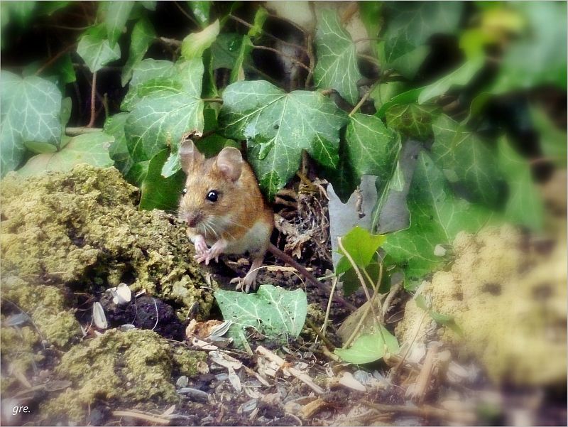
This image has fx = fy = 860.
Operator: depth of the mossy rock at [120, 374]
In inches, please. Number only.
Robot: 13.1
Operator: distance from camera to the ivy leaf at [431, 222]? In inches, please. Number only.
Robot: 14.0
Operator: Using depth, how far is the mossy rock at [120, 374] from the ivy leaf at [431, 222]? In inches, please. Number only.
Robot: 5.5
